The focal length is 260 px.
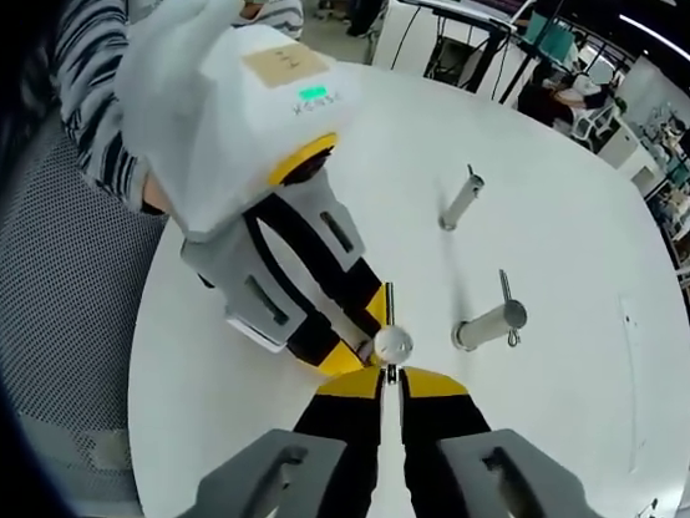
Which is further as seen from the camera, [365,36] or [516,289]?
[365,36]

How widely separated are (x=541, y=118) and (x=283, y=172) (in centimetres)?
241.2

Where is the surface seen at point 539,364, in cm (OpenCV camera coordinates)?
(17.3, 9.9, 17.7)

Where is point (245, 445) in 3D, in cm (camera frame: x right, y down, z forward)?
(-7.0, 12.3, 13.5)

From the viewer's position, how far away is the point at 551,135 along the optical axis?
41.0 cm

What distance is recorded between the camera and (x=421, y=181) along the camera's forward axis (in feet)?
0.856

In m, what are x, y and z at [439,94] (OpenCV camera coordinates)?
(0.159, -0.294, 0.380)

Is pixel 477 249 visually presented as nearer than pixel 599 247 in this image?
Yes

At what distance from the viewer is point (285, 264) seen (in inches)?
7.88

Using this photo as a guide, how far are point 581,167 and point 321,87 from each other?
61.7cm

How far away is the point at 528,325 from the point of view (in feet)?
0.640

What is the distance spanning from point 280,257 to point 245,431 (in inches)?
5.23

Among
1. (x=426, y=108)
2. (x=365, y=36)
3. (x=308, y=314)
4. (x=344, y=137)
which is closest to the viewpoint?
(x=308, y=314)

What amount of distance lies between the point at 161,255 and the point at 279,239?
11.1 cm

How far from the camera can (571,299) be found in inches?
8.38

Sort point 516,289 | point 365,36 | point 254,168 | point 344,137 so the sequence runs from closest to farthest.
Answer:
point 254,168, point 516,289, point 344,137, point 365,36

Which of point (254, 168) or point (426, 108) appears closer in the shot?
point (254, 168)

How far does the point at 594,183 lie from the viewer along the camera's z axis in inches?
14.04

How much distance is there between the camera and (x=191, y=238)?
84 millimetres

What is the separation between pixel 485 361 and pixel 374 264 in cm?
12.1

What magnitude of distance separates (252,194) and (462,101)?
1.546 ft

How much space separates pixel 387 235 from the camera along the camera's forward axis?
0.731 feet

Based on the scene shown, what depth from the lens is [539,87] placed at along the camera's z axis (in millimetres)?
1353
